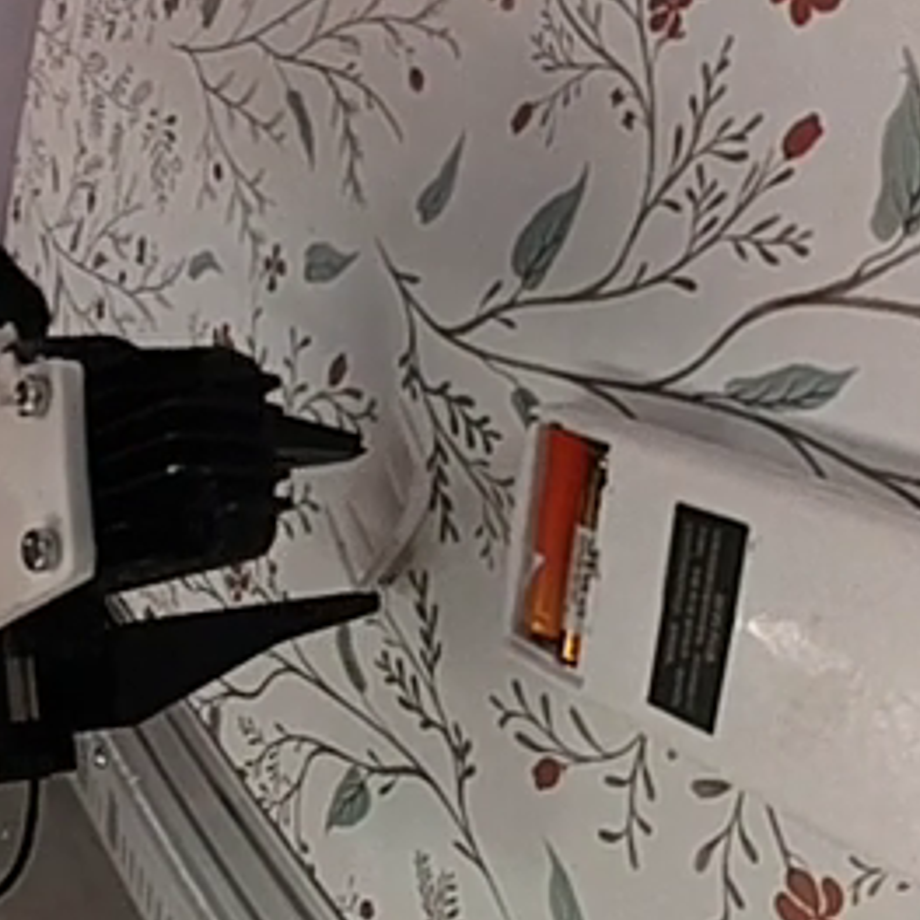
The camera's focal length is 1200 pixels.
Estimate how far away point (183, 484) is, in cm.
18.0
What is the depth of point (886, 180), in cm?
18.7
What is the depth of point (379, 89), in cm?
30.7
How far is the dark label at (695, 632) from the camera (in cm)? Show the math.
Physical size ≈ 3.6 cm
Opposite edges: (683, 718), (712, 514)
Size in the image = √((712 - 683)² + (718 - 514)²) = 206 px
Depth = focal length · physical size / size in the image = 1200 · 3.6 / 206 = 21.0 cm
